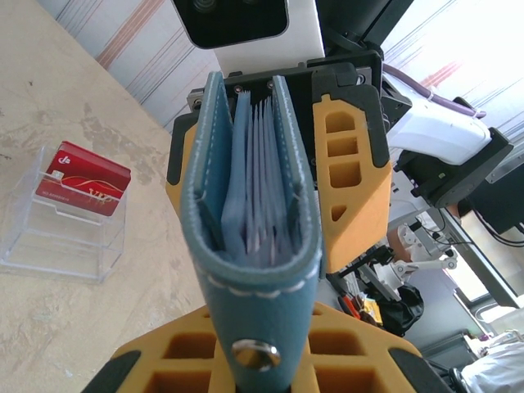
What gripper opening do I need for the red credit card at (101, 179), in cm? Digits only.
8.4
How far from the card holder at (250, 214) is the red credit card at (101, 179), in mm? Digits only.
363
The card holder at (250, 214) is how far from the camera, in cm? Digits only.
6.0
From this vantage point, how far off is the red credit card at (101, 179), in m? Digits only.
0.373
